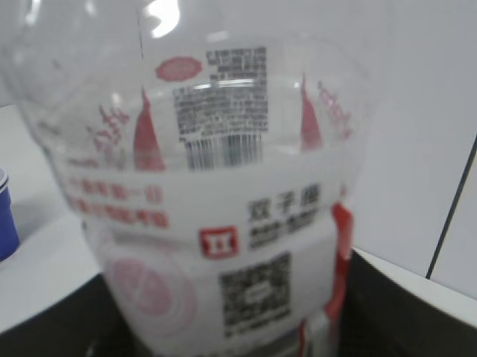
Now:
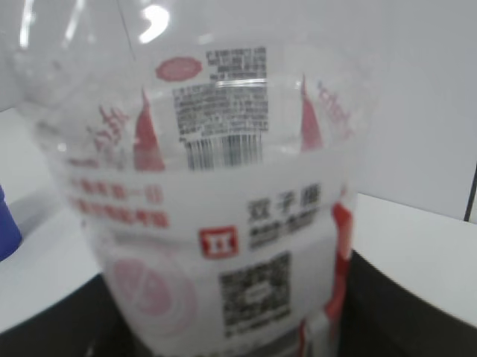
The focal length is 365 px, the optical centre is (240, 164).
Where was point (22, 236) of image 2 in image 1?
[20, 239]
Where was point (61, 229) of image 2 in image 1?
[60, 236]
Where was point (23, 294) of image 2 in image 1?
[22, 296]
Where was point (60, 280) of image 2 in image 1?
[58, 286]
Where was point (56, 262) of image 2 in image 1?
[54, 268]
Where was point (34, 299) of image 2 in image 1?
[33, 302]
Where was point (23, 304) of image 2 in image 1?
[22, 306]
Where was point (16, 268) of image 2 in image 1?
[16, 270]
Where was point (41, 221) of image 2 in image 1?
[41, 225]
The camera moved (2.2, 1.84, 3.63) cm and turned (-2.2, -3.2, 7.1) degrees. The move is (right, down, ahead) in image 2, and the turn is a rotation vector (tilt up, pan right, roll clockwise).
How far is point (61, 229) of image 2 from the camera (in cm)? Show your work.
In image 1: (60, 236)
Lens distortion: small
Corrected for the turn = (60, 236) rotated by (2.2, 3.2, -7.1) degrees = (95, 240)
Parallax in x = 95 - 61 = 34 px
Pixels from centre = 95 - 240 = -145 px
Depth = (focal length * move right - pixels from centre * move ahead) / parallax = (365 * 2.2 - (-145) * 3.63) / 34 = (803 - (-526.35)) / 34 = 1329.35 / 34 = 39.1 cm
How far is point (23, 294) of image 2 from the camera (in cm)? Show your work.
In image 1: (22, 296)
Lens distortion: small
Corrected for the turn = (22, 296) rotated by (2.2, 3.2, -7.1) degrees = (68, 300)
Parallax in x = 68 - 23 = 45 px
Pixels from centre = 68 - 240 = -172 px
Depth = (focal length * move right - pixels from centre * move ahead) / parallax = (365 * 2.2 - (-172) * 3.63) / 45 = (803 - (-624.36)) / 45 = 1427.36 / 45 = 31.7 cm
